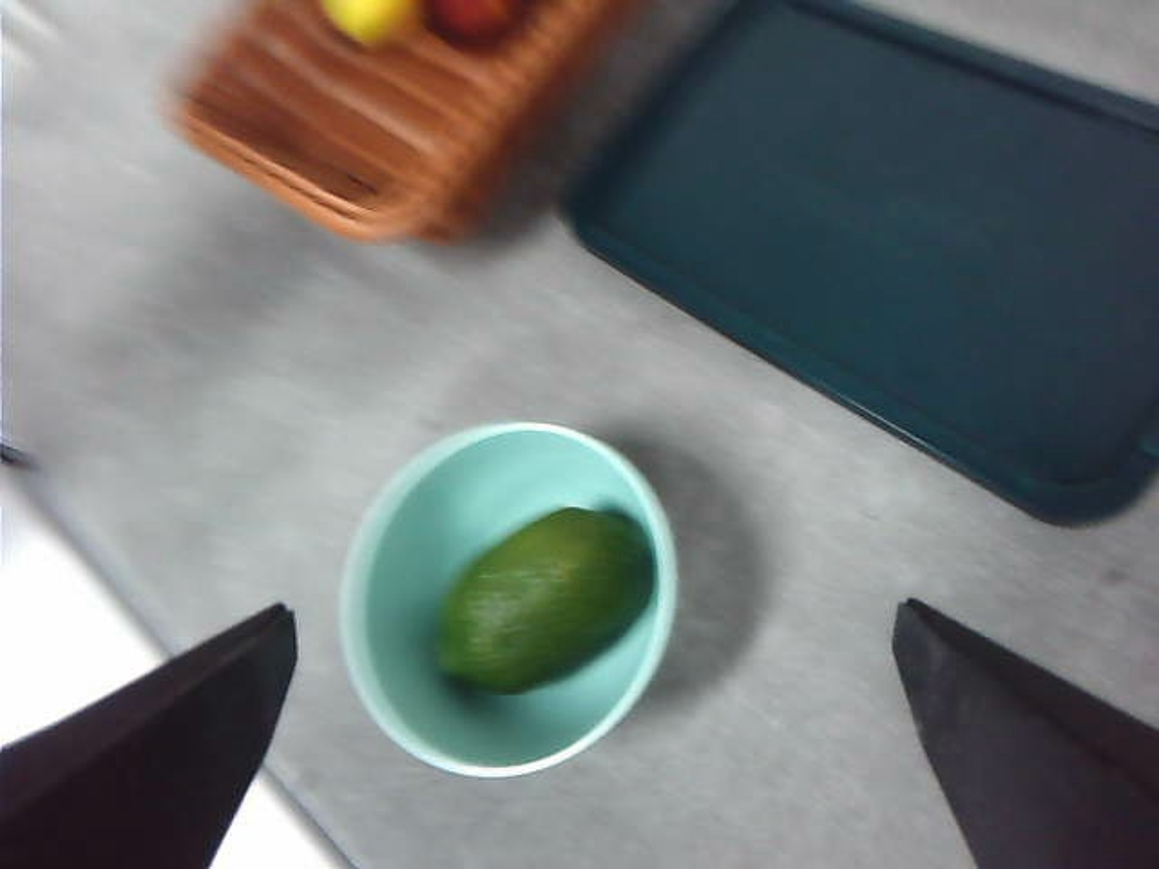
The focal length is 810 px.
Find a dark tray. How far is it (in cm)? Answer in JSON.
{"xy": [911, 212], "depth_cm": 33.6}
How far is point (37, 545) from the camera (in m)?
0.434
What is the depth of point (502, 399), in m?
0.371
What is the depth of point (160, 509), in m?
0.412
